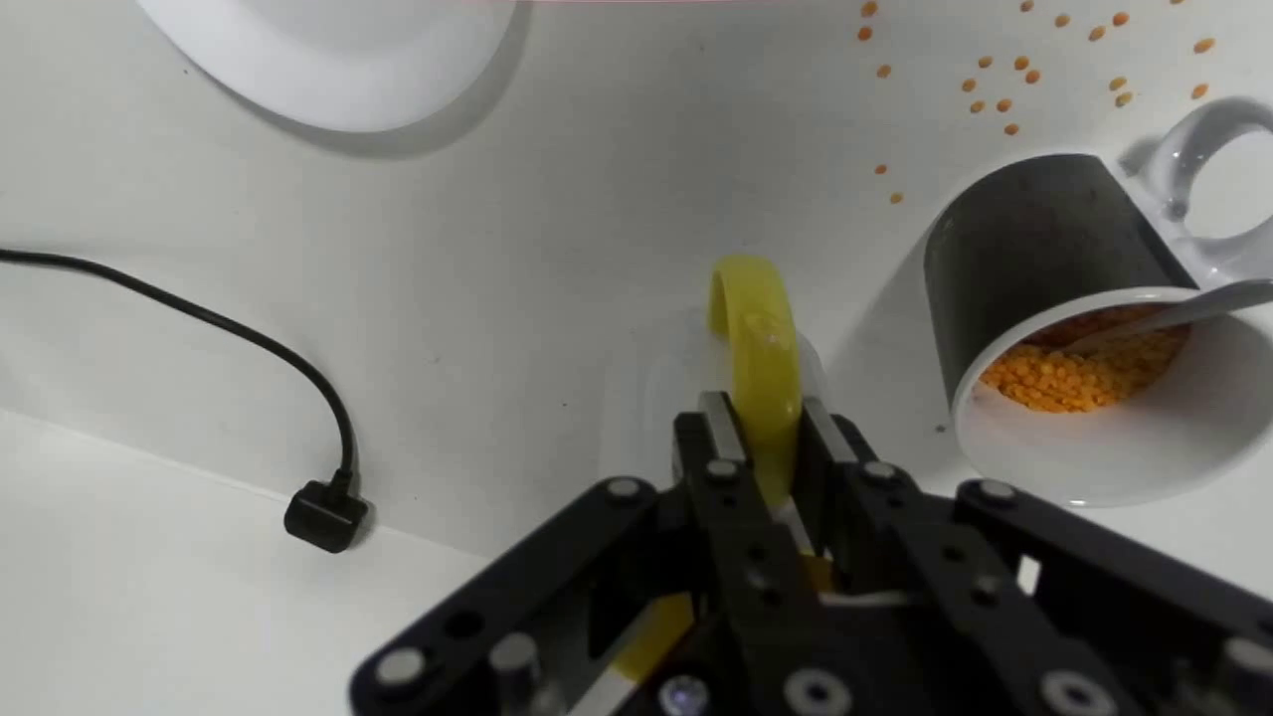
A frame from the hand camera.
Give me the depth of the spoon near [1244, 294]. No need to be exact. About 0.16 meters
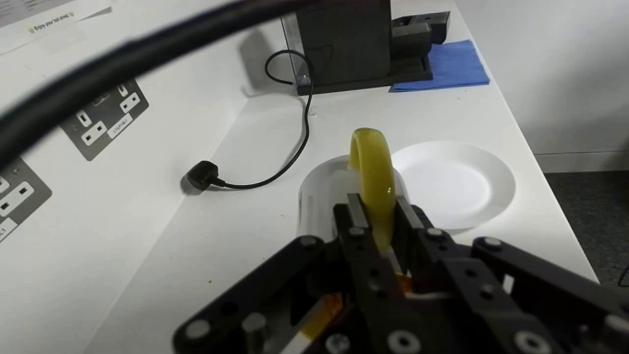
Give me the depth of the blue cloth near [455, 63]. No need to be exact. About 0.78 meters
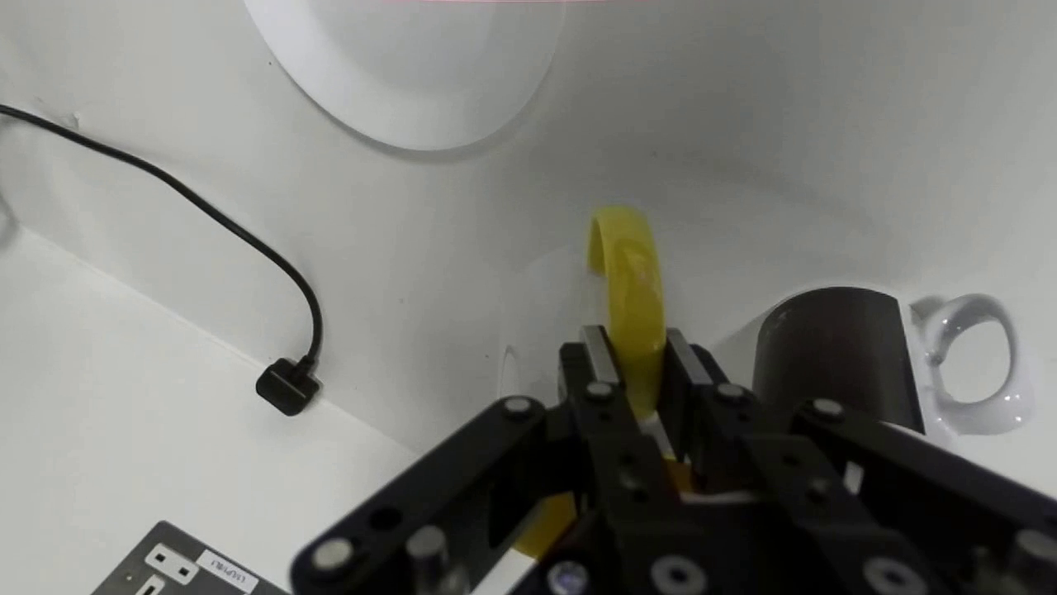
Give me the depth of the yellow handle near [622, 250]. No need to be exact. About 0.16 meters
